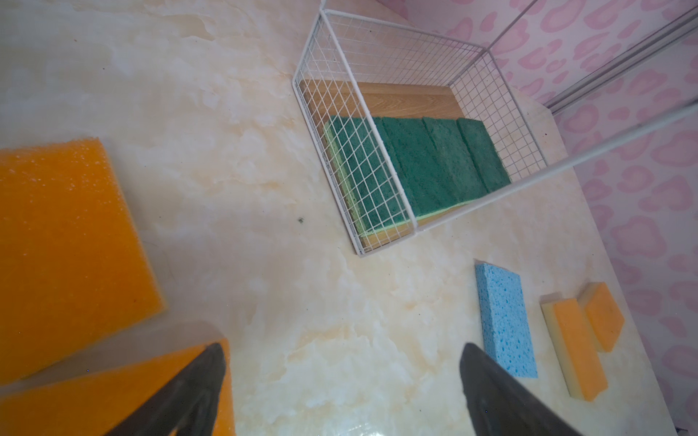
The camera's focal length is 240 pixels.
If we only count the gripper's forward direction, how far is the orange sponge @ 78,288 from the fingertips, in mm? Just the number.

44

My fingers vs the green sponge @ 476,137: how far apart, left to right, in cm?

20.9 to the right

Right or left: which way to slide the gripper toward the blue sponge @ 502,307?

right

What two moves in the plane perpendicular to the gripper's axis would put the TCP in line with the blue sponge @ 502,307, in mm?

206 to the right, then 143 down

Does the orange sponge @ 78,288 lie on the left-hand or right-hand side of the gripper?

left

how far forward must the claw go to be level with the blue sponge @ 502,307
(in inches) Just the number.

6.3

